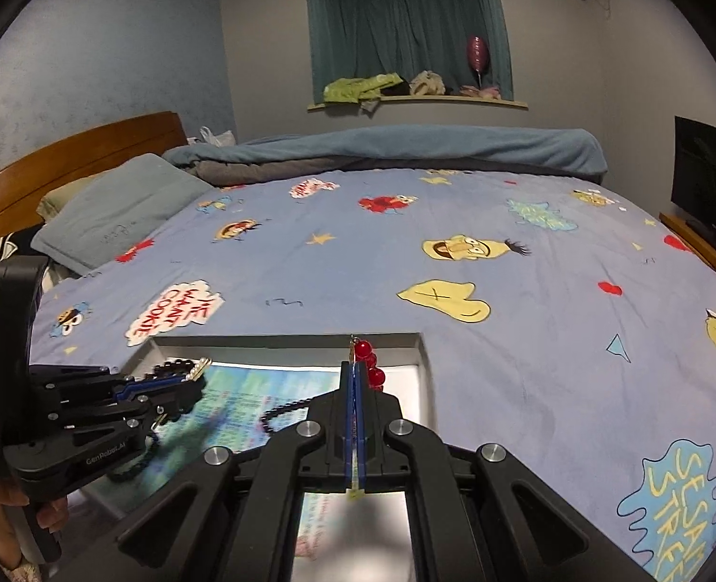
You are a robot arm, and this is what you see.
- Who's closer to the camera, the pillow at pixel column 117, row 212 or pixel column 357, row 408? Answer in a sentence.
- From the camera's viewpoint, the closer of the pillow at pixel column 117, row 212 and pixel column 357, row 408 is pixel column 357, row 408.
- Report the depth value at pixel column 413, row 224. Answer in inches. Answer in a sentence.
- Pixel column 413, row 224 appears at a camera distance of 19.9 inches.
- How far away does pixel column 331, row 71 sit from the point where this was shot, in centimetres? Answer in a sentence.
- Seen from the camera, pixel column 331, row 71 lies at a depth of 178.9 centimetres.
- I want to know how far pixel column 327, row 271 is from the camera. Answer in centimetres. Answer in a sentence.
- Pixel column 327, row 271 appears at a camera distance of 39.6 centimetres.
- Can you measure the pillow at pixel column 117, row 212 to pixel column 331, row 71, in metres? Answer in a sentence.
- As the crow flies, the pillow at pixel column 117, row 212 to pixel column 331, row 71 is 1.901 metres.
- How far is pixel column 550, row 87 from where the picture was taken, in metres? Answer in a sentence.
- From the lens, pixel column 550, row 87 is about 1.353 metres away.
